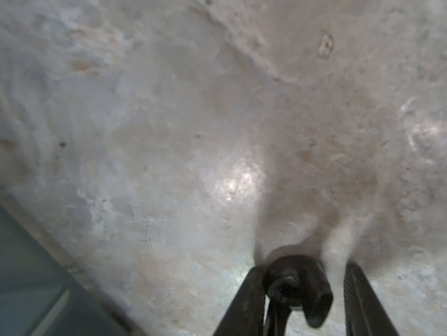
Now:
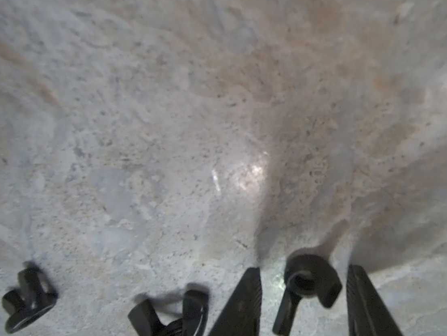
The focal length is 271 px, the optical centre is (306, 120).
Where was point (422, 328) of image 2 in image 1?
out of view
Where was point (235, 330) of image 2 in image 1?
on the gripper
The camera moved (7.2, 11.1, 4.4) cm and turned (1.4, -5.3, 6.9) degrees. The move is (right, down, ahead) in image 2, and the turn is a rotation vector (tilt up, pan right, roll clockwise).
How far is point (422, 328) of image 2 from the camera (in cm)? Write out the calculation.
In image 1: out of view, so can't triangulate
Depth ≈ 11.4 cm
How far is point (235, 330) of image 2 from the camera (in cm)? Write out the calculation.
In image 1: it moves with the camera, so can't triangulate
Depth ≈ 6.5 cm
